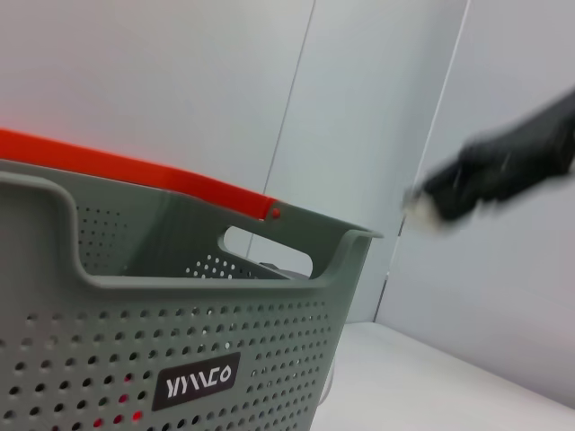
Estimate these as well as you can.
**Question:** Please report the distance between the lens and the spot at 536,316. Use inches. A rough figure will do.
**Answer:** 34 in

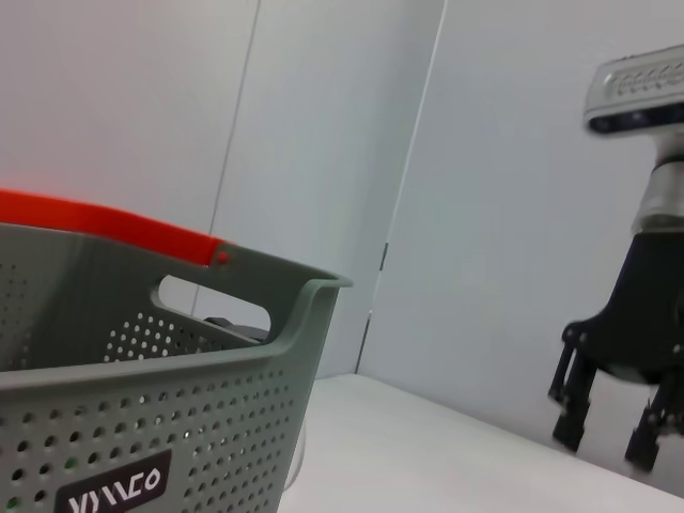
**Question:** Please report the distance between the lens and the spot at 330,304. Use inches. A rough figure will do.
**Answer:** 15 in

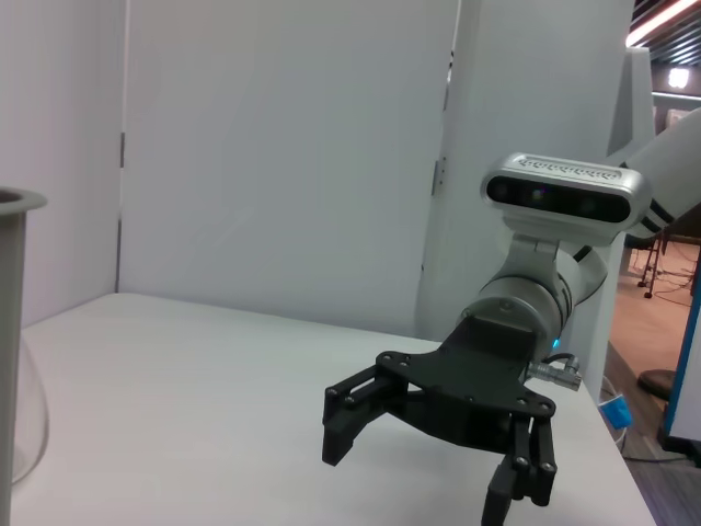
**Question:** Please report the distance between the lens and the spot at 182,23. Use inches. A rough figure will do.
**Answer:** 32 in

